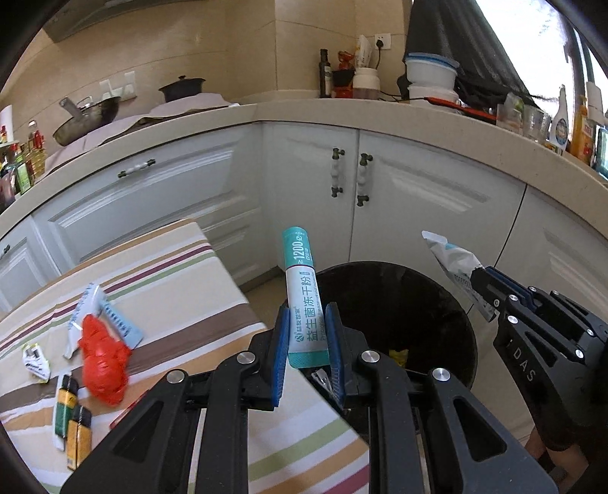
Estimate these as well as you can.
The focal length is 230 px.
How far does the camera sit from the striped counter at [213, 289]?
about 23.3 cm
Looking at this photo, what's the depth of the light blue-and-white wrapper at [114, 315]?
about 18.1 cm
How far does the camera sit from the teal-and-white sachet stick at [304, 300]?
about 12.1 cm
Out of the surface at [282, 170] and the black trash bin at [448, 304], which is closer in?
the black trash bin at [448, 304]
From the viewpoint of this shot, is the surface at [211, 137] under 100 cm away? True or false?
true
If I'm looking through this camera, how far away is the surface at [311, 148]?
about 55.6 cm
